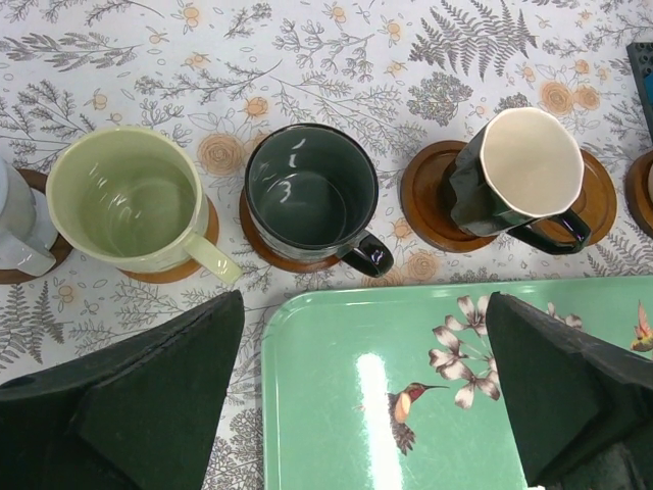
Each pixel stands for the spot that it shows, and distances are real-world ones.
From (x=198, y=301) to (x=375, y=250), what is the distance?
6.17 inches

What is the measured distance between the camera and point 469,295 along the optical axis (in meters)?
0.397

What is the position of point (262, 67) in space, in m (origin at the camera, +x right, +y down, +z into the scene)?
(-0.058, -0.165, 0.416)

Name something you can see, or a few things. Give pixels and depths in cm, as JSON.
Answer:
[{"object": "cream cup", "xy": [522, 169], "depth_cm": 32.4}, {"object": "dark green cup", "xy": [309, 189], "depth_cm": 38.6}, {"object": "coasters", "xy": [431, 193], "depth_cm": 40.5}, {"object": "olive cup", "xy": [124, 193], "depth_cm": 36.1}]

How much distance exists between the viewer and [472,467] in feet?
1.200

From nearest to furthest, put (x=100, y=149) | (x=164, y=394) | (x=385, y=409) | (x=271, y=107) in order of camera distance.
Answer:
(x=164, y=394), (x=100, y=149), (x=385, y=409), (x=271, y=107)

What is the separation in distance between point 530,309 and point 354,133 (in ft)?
1.071

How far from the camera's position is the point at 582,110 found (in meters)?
0.460

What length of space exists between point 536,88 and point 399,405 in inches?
14.21

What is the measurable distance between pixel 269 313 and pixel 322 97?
207 millimetres

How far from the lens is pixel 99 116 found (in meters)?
0.387

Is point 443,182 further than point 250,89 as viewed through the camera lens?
No

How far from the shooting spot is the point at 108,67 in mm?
397

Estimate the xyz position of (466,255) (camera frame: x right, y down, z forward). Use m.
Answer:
(0.134, 0.010, 0.408)

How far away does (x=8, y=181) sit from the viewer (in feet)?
0.891

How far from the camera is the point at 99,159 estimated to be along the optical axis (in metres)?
0.308

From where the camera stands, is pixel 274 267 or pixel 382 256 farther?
pixel 274 267

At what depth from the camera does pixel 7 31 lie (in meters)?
0.392
